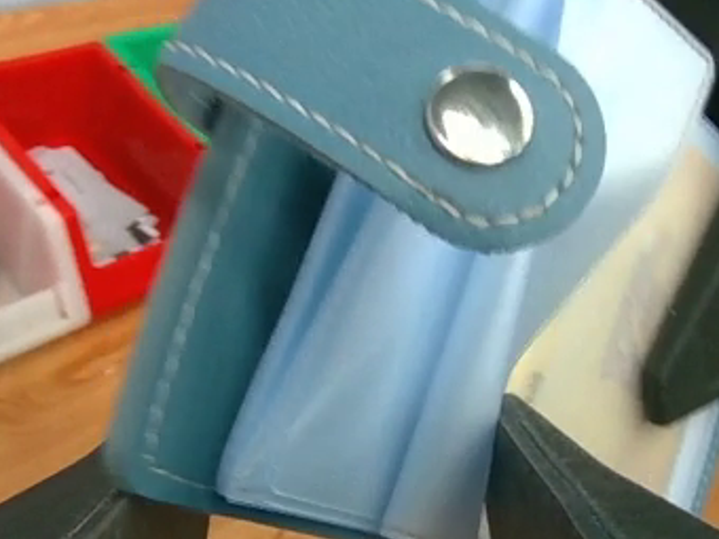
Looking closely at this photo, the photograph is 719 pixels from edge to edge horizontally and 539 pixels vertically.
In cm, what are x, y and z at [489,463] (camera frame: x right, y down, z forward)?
(1.8, 2.8, 12.9)

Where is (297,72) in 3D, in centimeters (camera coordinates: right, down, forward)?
(-0.6, -1.8, 8.5)

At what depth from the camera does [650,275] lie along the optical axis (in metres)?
0.177

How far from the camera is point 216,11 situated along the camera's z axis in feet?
0.287

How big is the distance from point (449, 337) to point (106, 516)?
1.96 inches

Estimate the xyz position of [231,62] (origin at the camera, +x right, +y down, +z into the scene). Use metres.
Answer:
(-0.012, -0.019, 0.086)

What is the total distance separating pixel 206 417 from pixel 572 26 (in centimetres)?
7.7

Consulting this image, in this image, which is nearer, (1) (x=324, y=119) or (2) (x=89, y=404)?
(1) (x=324, y=119)

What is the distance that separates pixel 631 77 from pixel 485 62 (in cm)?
6.5

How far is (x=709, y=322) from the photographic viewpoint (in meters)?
0.178

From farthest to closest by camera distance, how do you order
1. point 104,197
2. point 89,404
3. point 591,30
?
point 104,197, point 89,404, point 591,30

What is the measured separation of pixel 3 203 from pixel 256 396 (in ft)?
1.600

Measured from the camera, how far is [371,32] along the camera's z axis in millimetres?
85

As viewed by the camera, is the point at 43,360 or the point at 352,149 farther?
the point at 43,360

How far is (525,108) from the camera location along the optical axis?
0.274ft

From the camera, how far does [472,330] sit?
0.396 ft

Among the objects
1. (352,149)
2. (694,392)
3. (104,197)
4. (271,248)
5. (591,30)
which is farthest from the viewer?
(104,197)

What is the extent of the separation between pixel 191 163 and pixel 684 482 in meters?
0.477

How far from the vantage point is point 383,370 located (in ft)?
0.371

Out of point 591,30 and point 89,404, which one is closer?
point 591,30

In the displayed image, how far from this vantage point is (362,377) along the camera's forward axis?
0.365 ft

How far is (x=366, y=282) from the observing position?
10.9cm
